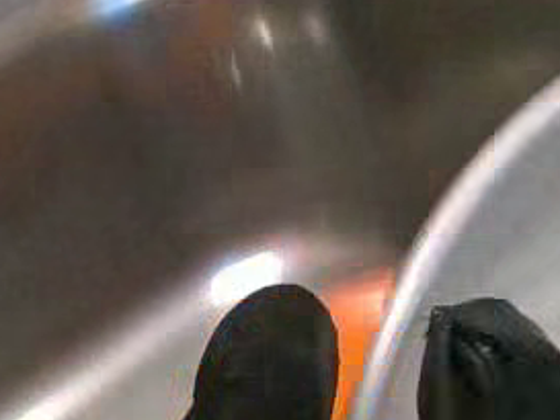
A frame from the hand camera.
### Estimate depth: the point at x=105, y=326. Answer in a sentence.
The depth is 36.4 cm.

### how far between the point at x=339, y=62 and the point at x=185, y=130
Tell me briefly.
Around 7.1 cm, point to point.

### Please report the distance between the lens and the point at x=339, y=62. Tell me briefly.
Roughly 33.9 cm from the viewpoint.

